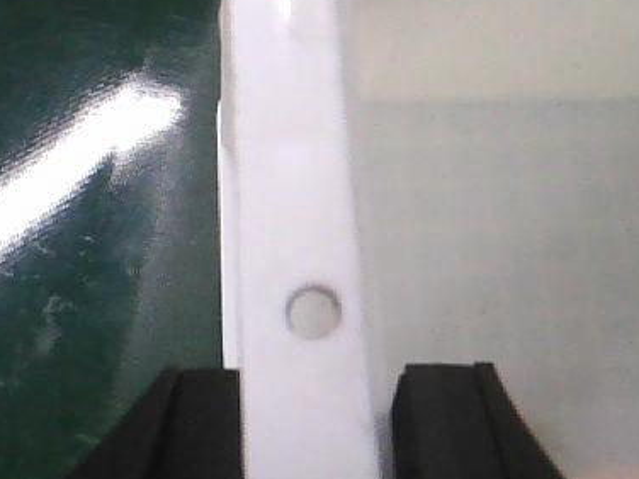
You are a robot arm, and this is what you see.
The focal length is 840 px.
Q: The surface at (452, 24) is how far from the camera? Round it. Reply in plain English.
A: Looks like 30 cm.
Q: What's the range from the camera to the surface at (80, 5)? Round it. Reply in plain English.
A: Approximately 47 cm.
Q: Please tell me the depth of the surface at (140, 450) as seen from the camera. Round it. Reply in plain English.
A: I'd estimate 9 cm.
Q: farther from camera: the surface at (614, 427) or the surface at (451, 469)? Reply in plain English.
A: the surface at (614, 427)
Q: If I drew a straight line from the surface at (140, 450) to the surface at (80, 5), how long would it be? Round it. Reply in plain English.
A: Around 42 cm, point to point.
